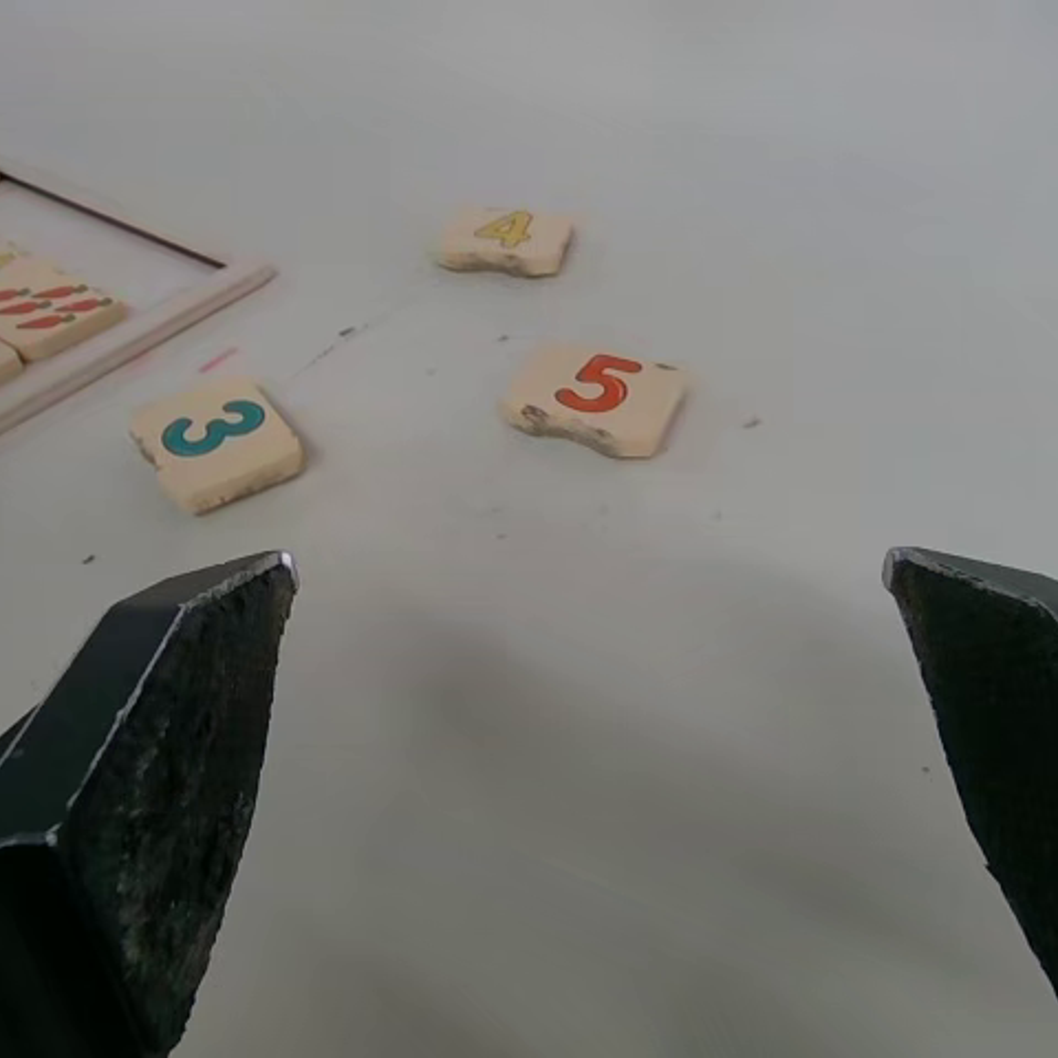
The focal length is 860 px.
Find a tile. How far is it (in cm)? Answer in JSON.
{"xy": [221, 446], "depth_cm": 17.5}
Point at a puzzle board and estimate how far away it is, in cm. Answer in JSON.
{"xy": [177, 281], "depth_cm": 22.9}
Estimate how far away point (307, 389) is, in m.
0.19
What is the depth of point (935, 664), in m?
0.09
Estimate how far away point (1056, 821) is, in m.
0.07
